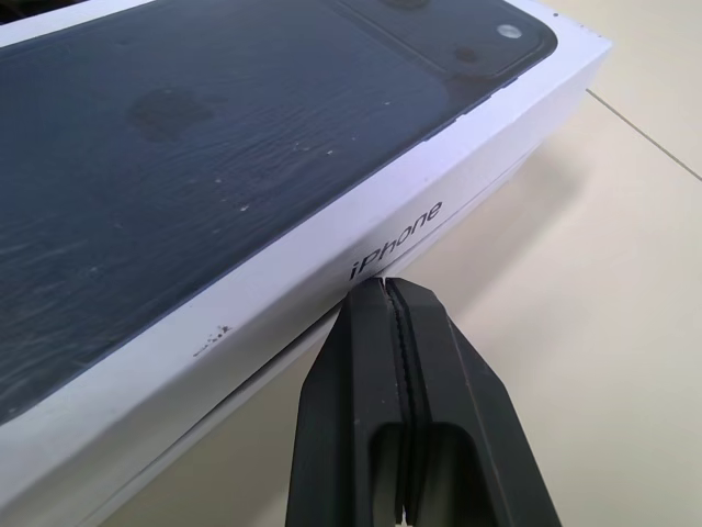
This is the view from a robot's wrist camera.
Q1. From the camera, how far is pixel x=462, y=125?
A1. 9.5cm

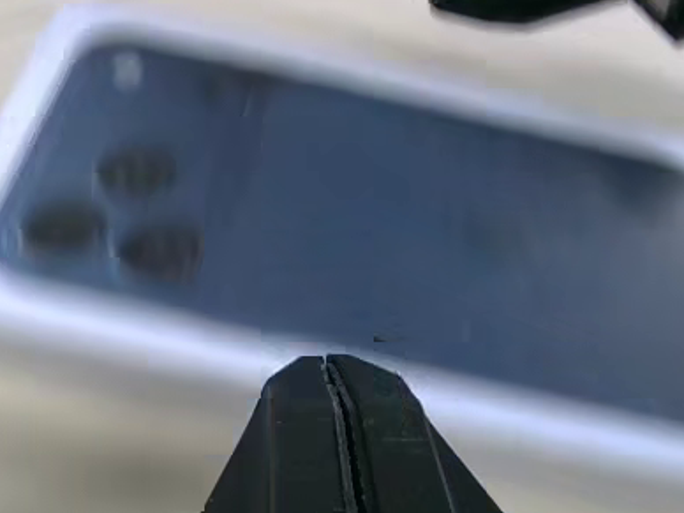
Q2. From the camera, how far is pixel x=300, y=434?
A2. 7.0cm

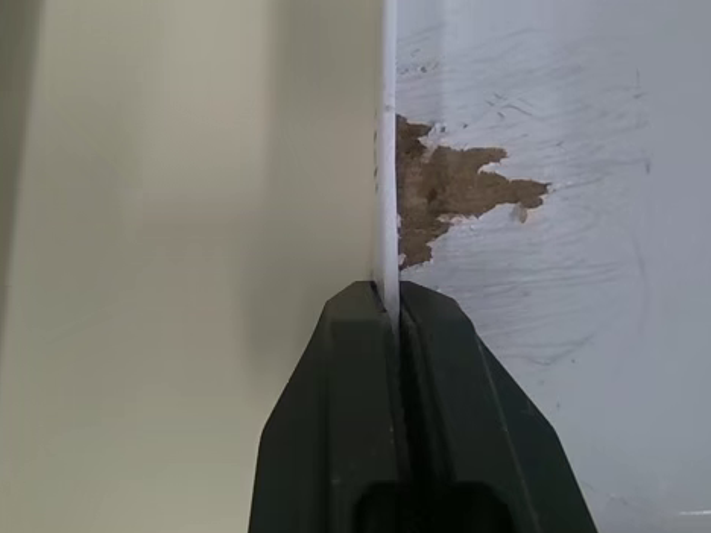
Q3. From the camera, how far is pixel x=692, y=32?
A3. 12.1cm

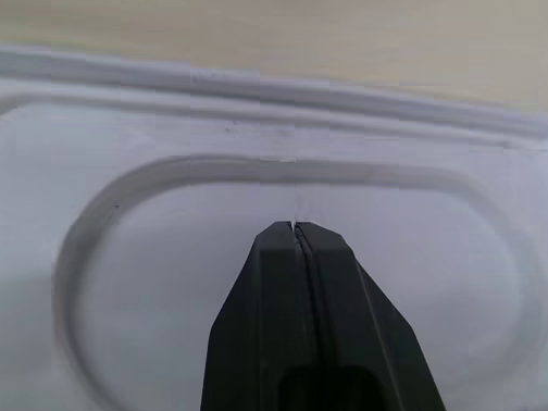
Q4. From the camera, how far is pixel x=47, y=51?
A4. 9.8cm

